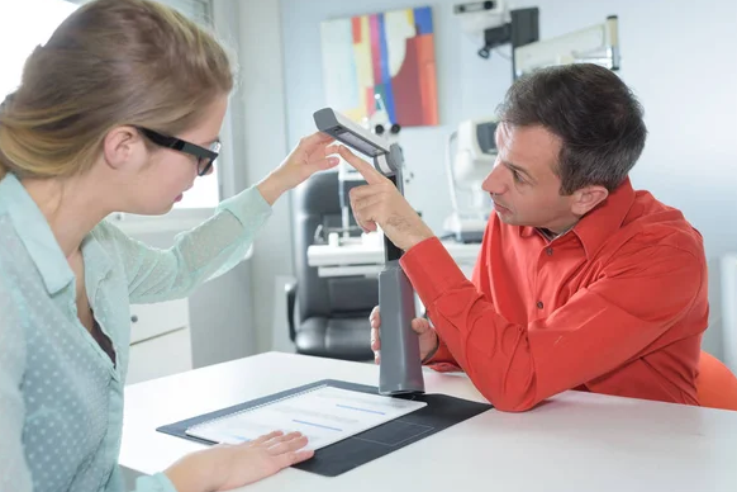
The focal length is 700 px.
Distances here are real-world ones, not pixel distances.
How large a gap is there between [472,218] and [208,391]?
6.10 ft

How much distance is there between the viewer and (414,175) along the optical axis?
363 cm

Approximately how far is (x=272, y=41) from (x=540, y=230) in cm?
285

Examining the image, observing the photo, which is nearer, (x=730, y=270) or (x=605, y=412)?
(x=605, y=412)

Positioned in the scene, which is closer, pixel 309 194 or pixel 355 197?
pixel 355 197

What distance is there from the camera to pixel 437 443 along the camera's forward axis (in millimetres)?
919

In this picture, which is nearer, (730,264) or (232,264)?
(232,264)

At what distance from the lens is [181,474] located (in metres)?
0.79

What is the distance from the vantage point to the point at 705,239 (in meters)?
3.03

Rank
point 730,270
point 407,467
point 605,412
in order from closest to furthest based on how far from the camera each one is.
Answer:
point 407,467, point 605,412, point 730,270

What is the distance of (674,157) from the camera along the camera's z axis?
3058 mm

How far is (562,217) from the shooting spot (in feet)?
4.42

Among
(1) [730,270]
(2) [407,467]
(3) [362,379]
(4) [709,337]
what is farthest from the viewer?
(4) [709,337]

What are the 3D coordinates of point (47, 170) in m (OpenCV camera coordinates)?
(-0.39, -0.09, 0.84)

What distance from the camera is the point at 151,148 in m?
0.90

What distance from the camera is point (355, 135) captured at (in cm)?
109

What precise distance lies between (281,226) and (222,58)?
3.05 metres

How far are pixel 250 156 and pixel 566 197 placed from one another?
2.92m

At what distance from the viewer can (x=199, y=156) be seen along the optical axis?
951 millimetres

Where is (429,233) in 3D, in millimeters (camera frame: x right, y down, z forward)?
(103, -20, 1163)

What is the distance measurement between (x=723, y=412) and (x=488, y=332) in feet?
1.16

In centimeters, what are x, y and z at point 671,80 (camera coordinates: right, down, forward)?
(132, -72, 303)

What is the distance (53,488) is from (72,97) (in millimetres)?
464
